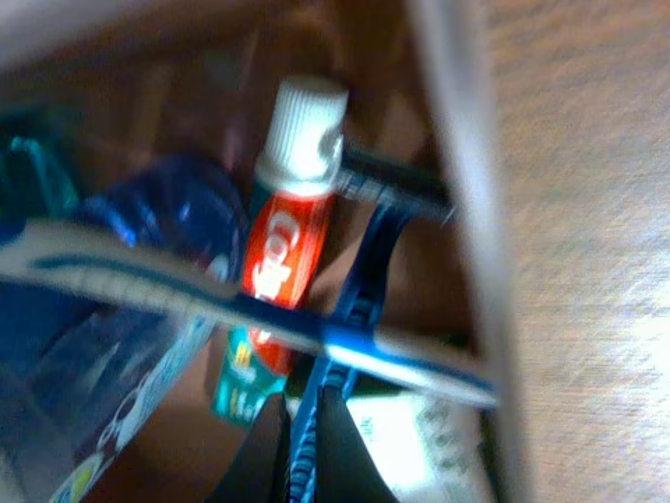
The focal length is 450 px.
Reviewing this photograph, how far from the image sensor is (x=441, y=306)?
0.138 metres

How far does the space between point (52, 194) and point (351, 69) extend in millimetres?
113

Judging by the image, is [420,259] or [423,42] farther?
[420,259]

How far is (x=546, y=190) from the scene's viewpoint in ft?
0.384

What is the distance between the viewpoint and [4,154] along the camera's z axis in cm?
13.9

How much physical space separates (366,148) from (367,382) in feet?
0.209

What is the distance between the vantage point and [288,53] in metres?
0.116

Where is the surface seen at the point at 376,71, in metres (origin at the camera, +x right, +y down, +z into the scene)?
(0.010, -0.044, 0.113)

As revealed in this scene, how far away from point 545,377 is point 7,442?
0.453 feet

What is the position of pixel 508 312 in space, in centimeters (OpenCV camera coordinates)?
(4.9, 1.7, 13.5)

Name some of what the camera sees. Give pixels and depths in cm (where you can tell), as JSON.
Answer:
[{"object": "blue razor", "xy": [367, 259]}, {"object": "container wall", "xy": [461, 166], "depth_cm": 11.8}, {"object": "blue-and-white toothbrush", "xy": [113, 266], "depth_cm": 6.7}, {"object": "red toothpaste tube", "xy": [284, 259], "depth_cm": 12.0}]

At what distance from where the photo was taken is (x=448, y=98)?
111 mm

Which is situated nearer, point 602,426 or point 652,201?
point 652,201

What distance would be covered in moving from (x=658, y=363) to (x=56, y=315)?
0.491 feet

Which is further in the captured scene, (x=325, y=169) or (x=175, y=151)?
(x=175, y=151)

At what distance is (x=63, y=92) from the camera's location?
0.140 meters

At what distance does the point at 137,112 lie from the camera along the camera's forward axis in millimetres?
136

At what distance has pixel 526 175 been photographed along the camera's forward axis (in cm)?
11.6
